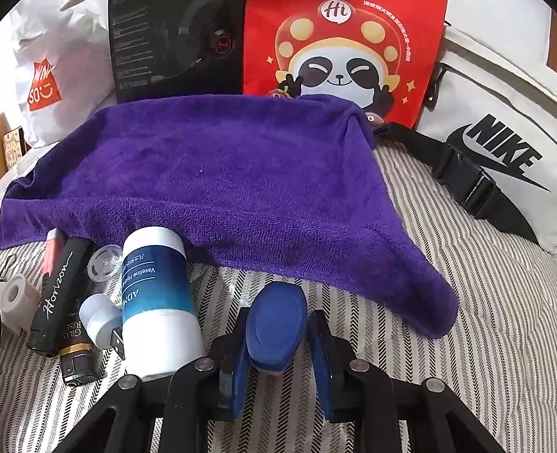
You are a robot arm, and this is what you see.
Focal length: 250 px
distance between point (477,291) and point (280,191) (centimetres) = 17
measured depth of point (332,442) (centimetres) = 8
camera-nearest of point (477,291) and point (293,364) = point (293,364)
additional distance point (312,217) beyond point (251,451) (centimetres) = 10
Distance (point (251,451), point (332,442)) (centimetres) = 4
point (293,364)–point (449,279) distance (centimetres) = 12
